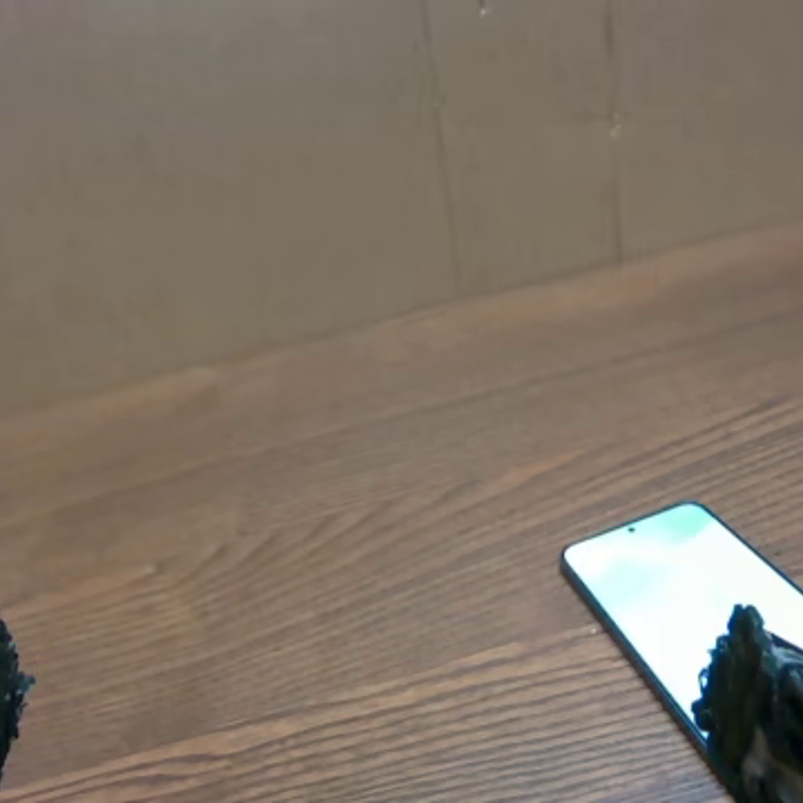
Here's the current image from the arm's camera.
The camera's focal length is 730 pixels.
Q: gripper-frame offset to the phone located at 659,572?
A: Right by 0.125 meters; down by 0.134 meters; forward by 0.181 meters
